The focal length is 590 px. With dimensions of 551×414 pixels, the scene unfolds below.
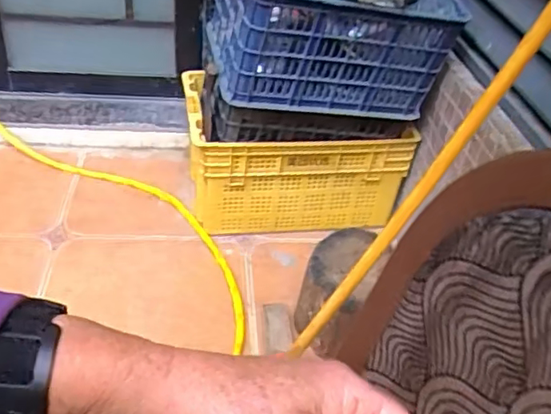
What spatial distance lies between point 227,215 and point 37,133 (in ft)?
2.50

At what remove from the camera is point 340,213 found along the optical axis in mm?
1559

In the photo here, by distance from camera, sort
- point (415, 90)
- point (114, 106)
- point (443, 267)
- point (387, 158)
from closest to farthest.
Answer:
point (443, 267) → point (415, 90) → point (387, 158) → point (114, 106)

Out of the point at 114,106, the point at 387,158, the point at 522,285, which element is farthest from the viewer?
the point at 114,106

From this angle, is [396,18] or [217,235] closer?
[396,18]

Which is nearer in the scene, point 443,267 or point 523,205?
point 523,205

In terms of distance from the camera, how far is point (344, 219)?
1.57m

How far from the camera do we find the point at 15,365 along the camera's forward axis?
0.763 ft

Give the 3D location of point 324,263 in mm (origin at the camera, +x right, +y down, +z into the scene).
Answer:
(102, 117, 1243)

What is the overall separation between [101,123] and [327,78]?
0.95m

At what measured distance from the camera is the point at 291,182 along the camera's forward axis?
4.881 feet

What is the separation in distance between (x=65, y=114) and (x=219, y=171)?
76.7 cm

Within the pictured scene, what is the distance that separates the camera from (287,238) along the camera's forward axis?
1.59m

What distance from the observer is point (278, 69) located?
4.042 ft

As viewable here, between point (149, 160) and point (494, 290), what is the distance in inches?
65.12

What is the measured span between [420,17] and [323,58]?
205 mm

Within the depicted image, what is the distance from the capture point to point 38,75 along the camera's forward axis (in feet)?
6.48

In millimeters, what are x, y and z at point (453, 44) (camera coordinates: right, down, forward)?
(366, -336, 1225)

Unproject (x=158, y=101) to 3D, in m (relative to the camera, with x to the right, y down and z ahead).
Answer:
(-0.396, -0.359, 1.983)

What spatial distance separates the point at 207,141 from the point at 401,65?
48.4 cm

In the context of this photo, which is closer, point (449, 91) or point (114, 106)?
point (449, 91)

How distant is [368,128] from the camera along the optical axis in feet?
4.60

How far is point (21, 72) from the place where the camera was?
1.99 metres
